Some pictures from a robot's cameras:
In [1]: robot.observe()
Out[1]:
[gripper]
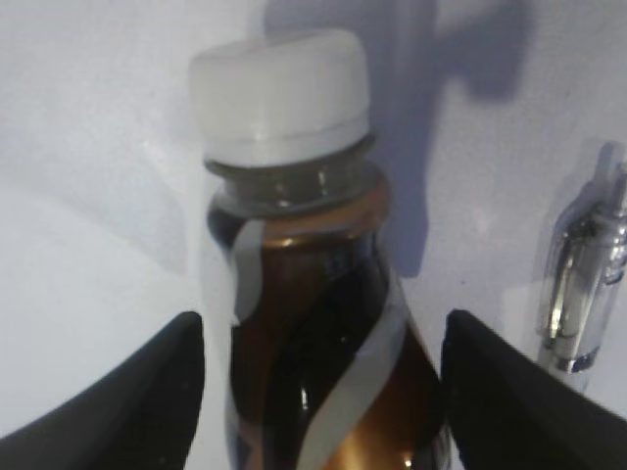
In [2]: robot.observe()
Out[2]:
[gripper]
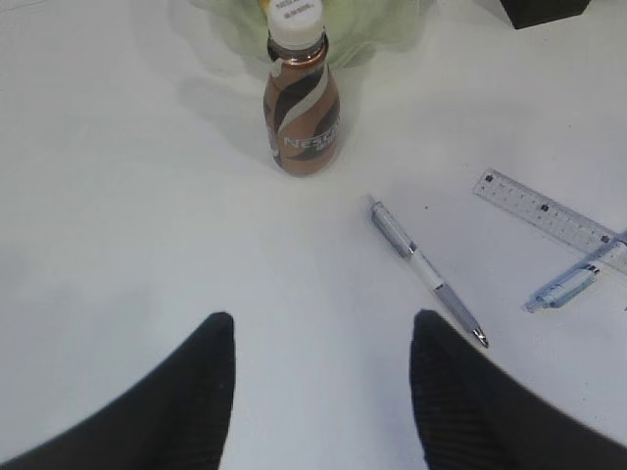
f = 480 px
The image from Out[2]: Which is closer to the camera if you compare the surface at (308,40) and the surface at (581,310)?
surface at (308,40)
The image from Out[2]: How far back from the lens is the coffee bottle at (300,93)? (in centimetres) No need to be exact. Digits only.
31
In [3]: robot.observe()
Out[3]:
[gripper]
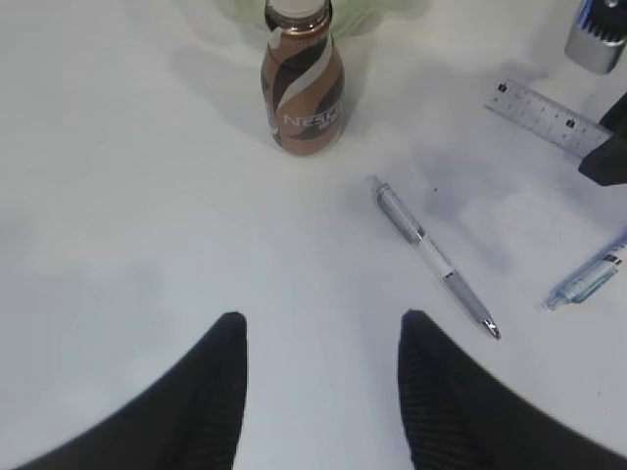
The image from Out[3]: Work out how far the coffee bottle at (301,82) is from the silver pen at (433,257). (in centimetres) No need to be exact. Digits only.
16
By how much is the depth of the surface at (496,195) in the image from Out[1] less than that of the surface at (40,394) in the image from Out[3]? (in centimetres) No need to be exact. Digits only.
21
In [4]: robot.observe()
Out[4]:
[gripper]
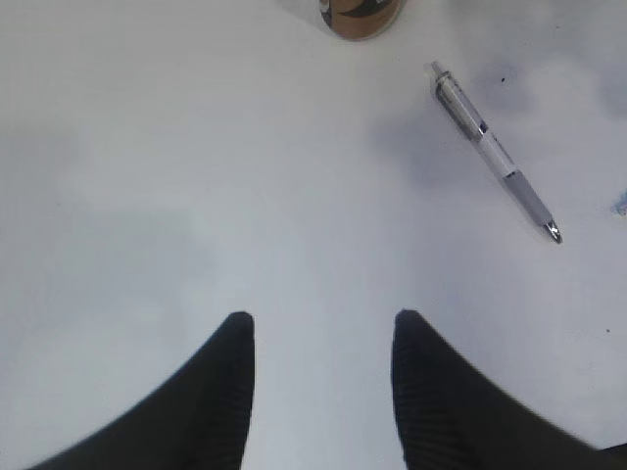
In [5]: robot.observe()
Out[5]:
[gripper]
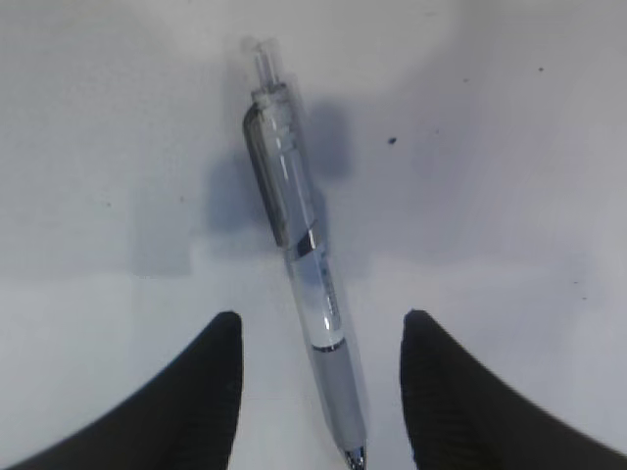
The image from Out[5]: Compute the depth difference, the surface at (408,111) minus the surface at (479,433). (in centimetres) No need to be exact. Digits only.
8
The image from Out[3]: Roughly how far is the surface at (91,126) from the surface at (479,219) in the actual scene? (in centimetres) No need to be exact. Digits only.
32
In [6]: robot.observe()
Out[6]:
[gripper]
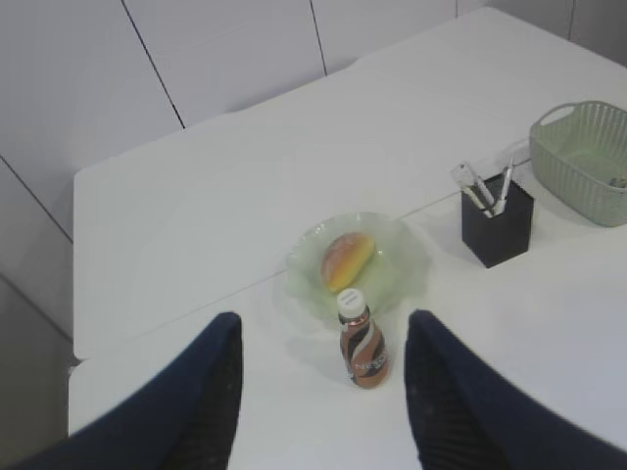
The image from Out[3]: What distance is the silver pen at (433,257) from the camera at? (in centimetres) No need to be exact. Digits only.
36
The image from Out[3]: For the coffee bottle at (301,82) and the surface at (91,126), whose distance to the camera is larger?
surface at (91,126)
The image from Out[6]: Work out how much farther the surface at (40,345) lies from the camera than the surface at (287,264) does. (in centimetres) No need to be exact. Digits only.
60
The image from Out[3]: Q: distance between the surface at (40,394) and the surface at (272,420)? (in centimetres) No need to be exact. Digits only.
16
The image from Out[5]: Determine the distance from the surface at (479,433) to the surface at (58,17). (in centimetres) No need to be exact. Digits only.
14
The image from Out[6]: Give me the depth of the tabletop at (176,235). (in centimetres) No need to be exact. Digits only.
95
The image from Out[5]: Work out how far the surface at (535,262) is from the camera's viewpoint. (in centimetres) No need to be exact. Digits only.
17
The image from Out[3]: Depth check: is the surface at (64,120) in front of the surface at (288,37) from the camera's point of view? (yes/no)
No.
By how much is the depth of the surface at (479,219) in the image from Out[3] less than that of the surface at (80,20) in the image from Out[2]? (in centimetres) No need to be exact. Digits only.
11
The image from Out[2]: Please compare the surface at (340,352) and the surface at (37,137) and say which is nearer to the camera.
surface at (340,352)
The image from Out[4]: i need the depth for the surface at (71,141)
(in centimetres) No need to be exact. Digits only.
36
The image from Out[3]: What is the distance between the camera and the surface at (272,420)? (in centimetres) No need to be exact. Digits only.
33
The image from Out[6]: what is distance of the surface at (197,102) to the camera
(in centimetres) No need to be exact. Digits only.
121
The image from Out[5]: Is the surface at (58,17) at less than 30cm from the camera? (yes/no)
Yes.
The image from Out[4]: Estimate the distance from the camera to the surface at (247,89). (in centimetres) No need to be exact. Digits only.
35
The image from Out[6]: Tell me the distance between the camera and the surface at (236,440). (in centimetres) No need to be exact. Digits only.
63
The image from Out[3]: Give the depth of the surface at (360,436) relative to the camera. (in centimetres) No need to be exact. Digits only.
33
